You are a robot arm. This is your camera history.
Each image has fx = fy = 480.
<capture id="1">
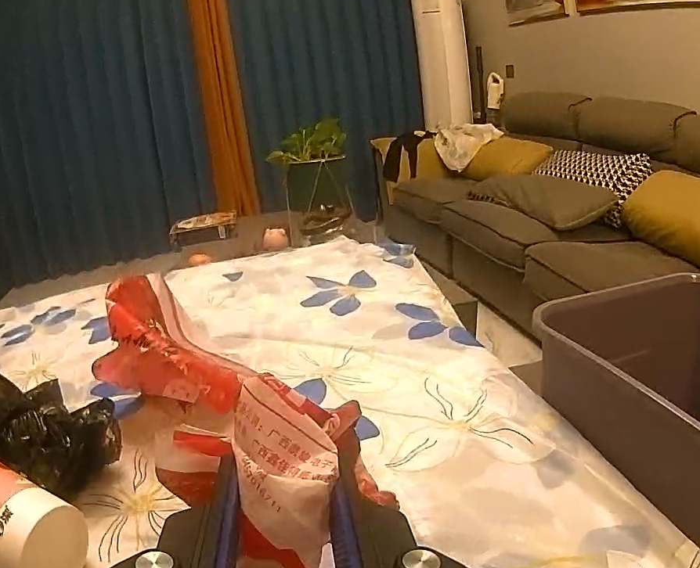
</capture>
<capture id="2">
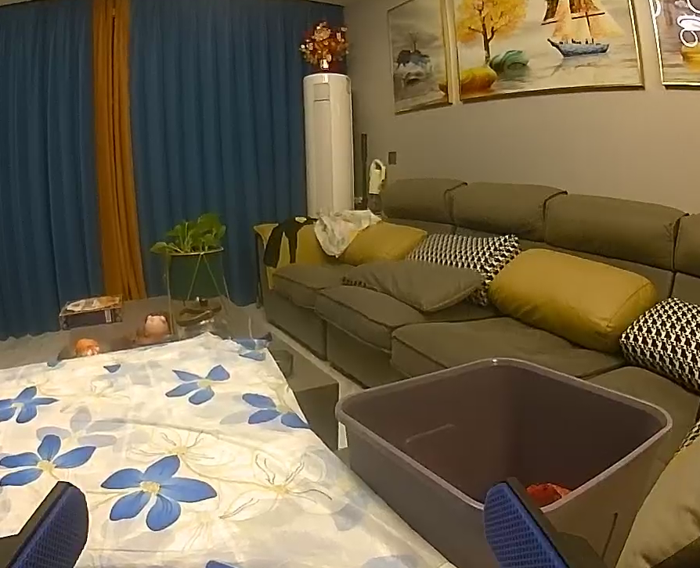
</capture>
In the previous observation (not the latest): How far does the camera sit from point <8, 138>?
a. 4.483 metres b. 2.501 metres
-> b
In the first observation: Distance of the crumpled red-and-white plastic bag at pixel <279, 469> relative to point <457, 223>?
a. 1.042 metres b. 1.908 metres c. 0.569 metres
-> b
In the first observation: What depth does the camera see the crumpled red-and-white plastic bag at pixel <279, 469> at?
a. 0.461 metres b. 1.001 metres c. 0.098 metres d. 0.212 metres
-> c
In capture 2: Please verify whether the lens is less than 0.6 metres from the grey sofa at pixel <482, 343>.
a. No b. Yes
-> a
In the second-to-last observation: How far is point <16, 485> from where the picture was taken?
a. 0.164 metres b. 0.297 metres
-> a
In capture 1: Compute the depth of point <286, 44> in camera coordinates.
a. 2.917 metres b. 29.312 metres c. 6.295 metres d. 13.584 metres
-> a
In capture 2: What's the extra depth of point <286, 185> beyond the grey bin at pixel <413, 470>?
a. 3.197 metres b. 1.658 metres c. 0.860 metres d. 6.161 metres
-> a
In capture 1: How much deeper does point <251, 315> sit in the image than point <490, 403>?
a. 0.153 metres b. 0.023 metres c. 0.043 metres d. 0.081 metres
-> a
